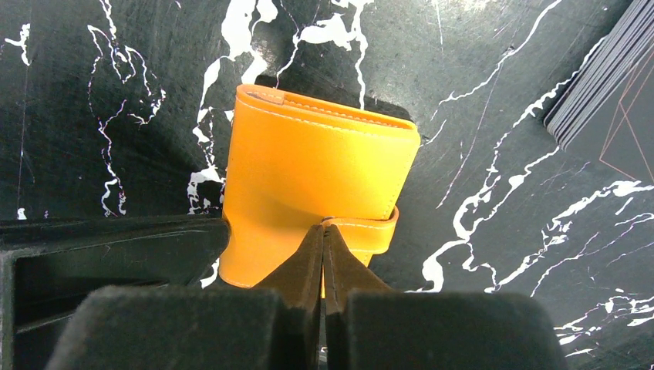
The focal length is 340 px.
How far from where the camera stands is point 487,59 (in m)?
0.130

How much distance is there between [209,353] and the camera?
3.0 centimetres

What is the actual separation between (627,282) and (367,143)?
0.201m

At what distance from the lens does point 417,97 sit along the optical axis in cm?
13.8

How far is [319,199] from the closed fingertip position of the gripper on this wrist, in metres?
0.015

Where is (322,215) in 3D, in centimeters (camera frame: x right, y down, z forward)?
(-0.2, 1.2, 14.9)

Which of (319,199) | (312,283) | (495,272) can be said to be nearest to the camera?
(312,283)

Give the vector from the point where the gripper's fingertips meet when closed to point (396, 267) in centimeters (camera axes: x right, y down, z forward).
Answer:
(4.2, 2.7, 4.6)

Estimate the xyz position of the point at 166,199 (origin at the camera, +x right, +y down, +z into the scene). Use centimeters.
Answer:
(-8.0, 0.5, 16.5)

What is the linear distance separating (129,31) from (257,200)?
0.262 ft

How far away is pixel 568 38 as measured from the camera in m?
0.125

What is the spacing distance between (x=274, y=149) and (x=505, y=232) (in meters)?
0.133

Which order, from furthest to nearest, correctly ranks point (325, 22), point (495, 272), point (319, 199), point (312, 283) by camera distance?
point (495, 272)
point (319, 199)
point (325, 22)
point (312, 283)

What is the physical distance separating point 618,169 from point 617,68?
4.4cm

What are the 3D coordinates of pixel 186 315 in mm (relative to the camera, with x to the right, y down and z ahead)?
(-14, 12, 32)

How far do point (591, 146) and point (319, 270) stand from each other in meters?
0.120

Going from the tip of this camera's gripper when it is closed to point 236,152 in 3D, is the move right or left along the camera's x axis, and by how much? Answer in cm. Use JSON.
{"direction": "left", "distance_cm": 3.6}

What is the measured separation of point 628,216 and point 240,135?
0.664 feet

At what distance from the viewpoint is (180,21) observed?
12.0 centimetres

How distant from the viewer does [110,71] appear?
0.130 m

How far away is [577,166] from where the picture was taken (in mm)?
158

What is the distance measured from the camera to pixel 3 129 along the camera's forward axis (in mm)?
143

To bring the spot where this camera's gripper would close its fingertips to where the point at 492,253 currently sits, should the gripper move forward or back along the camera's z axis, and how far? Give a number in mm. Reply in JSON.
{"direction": "forward", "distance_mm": 41}

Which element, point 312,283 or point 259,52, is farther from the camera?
point 259,52

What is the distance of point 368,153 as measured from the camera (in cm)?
13.4

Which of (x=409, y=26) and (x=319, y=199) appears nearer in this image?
(x=409, y=26)

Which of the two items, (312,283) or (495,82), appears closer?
(312,283)
